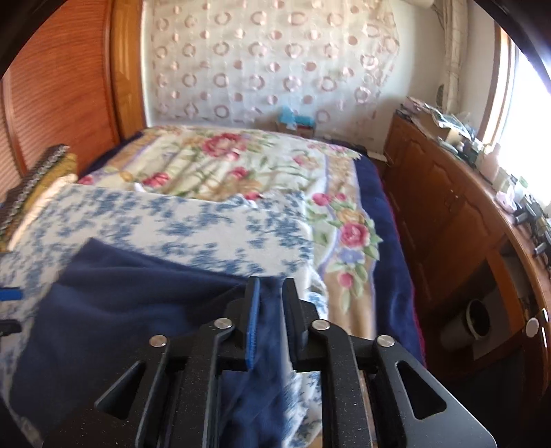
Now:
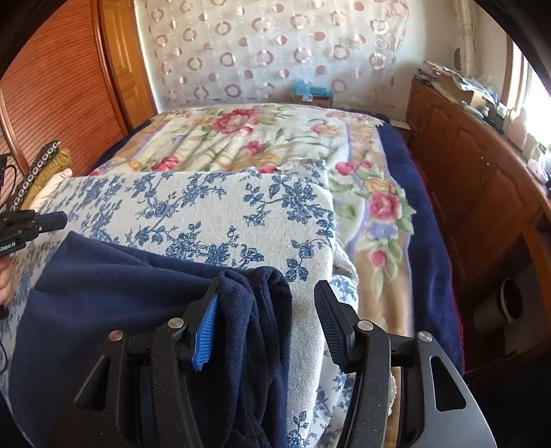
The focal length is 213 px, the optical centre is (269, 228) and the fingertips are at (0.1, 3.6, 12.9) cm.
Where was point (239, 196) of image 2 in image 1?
[242, 225]
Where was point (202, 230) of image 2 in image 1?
[216, 249]
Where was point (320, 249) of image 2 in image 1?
[301, 267]
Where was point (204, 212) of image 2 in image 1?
[217, 235]
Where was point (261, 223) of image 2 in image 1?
[260, 247]
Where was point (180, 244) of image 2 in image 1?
[199, 258]
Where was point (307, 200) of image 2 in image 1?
[292, 232]
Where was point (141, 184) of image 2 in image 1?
[157, 204]
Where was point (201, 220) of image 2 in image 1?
[215, 241]
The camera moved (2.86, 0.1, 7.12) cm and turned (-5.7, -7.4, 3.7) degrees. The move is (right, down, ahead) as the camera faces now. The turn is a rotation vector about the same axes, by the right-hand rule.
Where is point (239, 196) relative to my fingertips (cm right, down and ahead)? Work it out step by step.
Match in image 1: (242, 225)
Lens distortion: small
Corrected for the turn = (242, 225) rotated by (5.7, 7.4, -3.7) degrees = (269, 205)
Shift in x = 269 - 239 = 30 px
Pixels from centre = 269 - 269 = 0 px
Depth = (focal length * move right - pixels from centre * move ahead) / shift = (213 * 2.86 - 0 * 7.12) / 30 = (609.18 - 0) / 30 = 609.18 / 30 = 20.3 cm
Right of the camera = (x - centre x) * depth / focal length = (239 - 269) * 20.3 / 213 = -2.9 cm
Down from the camera = (y - centre y) * depth / focal length = (196 - 228) * 20.3 / 213 = -3.0 cm
From the fingertips = (right, down, depth) - fingertips = (-2.9, -3.0, 20.3) - (0.1, 3.6, 12.9) = (-3.0, -6.6, 7.4) cm
Between the fingers? no
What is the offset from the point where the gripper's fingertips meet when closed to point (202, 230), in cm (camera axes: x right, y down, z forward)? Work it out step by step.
Match in image 1: (216, 249)
Lens distortion: small
Corrected for the turn = (216, 249) rotated by (5.7, 7.4, -3.7) degrees = (245, 230)
Shift in x = 245 - 202 = 43 px
Pixels from centre = 245 - 269 = -24 px
Depth = (focal length * move right - pixels from centre * move ahead) / shift = (213 * 2.86 - (-24) * 7.12) / 43 = (609.18 - (-170.88)) / 43 = 780.06 / 43 = 18.1 cm
Right of the camera ≈ -6.0 cm
Down from the camera ≈ 0.2 cm
From the fingertips = (right, down, depth) - fingertips = (-6.0, 0.2, 18.1) - (0.1, 3.6, 12.9) = (-6.1, -3.4, 5.2) cm
Between the fingers? no
